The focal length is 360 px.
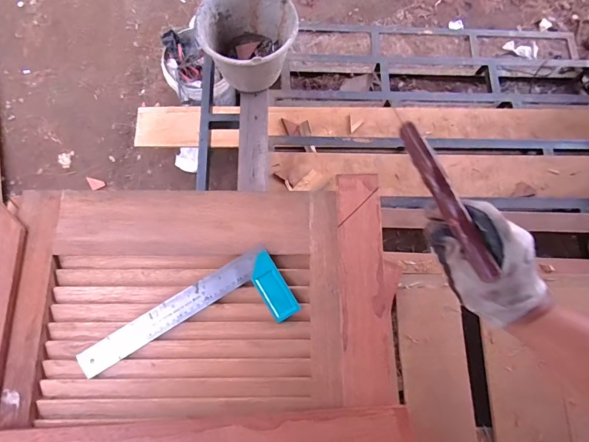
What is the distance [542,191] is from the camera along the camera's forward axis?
1.426 m

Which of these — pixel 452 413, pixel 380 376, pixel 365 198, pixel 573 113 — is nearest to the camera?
pixel 380 376

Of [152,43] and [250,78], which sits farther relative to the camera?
[152,43]

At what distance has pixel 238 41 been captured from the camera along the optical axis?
3.821 feet

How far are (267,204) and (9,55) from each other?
6.686 feet

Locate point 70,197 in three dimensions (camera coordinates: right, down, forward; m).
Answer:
(-0.341, -0.035, 0.536)

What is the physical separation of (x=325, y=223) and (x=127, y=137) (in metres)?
1.606

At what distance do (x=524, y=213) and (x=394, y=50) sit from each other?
3.633 ft

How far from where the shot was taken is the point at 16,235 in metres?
0.514

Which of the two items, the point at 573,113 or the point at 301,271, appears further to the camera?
the point at 573,113

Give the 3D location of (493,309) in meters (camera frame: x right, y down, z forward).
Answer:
(0.185, 0.083, 0.337)

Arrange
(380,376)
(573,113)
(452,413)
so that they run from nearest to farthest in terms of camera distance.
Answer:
(380,376)
(452,413)
(573,113)

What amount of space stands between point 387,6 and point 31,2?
187.6cm

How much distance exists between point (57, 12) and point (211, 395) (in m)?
2.181

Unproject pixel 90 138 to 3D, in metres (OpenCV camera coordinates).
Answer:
(-1.025, -0.411, 1.776)

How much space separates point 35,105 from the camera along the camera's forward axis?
176.2cm

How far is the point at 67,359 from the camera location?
0.494 m

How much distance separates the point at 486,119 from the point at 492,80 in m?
0.410

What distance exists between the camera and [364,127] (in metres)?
1.565

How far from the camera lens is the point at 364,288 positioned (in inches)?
20.20

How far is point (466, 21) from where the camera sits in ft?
6.649

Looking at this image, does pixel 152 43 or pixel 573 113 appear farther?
pixel 152 43

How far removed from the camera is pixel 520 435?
92.7 centimetres
